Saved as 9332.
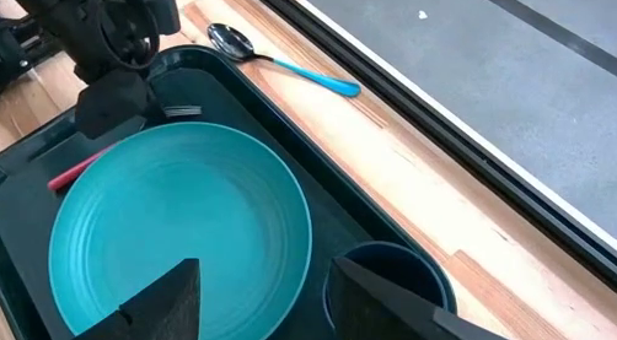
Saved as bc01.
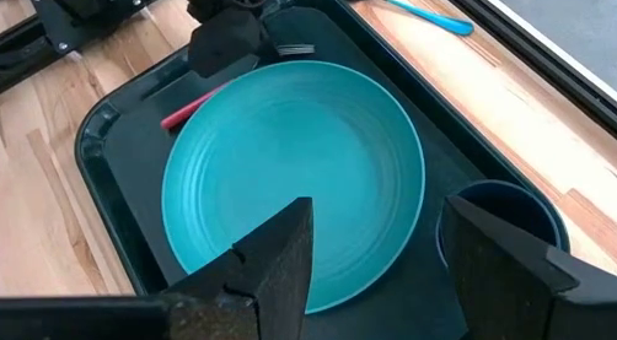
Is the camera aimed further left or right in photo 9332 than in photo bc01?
right
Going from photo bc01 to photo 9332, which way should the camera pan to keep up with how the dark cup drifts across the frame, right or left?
left
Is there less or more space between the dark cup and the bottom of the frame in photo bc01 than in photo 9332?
more
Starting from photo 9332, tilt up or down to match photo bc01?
down
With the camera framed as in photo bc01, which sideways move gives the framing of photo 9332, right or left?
right
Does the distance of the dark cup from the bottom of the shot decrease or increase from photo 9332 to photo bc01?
increase
